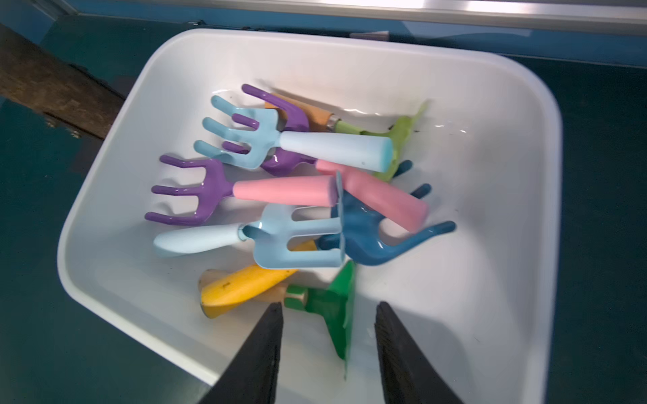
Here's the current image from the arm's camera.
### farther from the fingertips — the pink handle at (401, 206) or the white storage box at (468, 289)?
the white storage box

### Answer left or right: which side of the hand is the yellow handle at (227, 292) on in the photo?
left

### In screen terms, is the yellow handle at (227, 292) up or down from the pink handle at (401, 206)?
down

